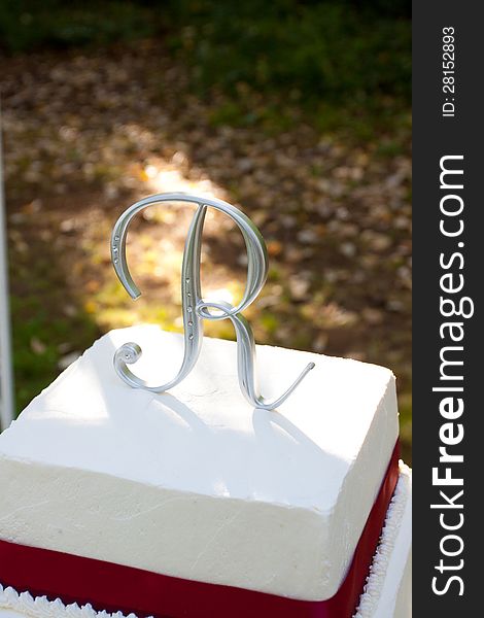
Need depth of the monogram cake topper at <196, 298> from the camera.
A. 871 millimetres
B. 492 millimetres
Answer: A
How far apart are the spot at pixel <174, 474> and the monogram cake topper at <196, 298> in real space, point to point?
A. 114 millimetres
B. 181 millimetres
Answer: A
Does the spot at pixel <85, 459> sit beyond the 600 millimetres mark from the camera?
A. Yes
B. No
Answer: A
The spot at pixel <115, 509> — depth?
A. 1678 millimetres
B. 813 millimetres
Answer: B
